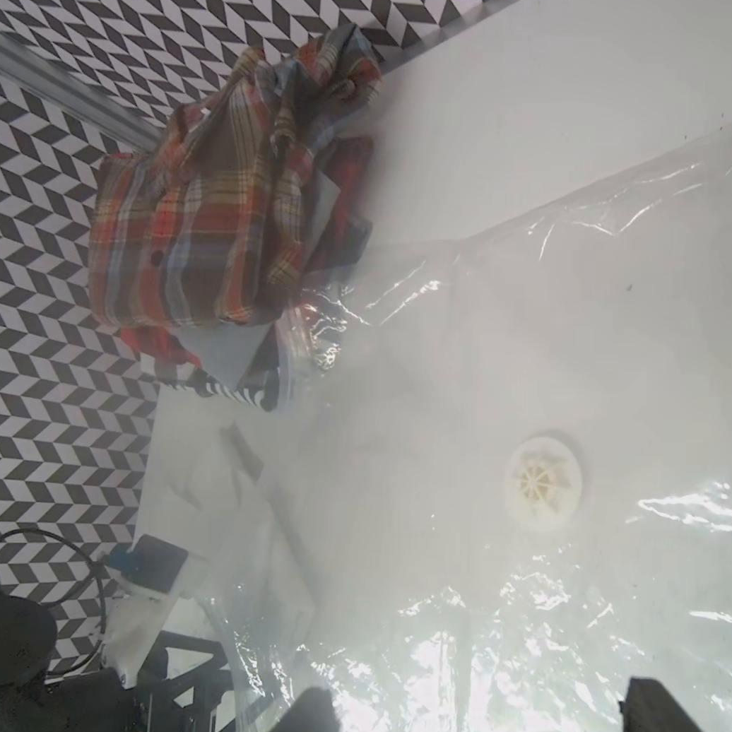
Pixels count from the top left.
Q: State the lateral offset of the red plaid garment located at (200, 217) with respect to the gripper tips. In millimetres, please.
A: It's 183 mm left.
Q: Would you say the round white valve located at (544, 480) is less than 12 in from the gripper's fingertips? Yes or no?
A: yes
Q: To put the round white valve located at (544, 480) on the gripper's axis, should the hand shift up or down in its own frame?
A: The gripper should go down.
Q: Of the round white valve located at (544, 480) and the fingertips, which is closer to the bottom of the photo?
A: The fingertips are nearer the bottom of the photo than the round white valve located at (544, 480).
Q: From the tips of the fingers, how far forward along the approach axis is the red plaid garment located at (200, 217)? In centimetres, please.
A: I'd say 34.7 cm.
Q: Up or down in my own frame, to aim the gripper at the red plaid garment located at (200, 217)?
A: It's up in the gripper's frame.
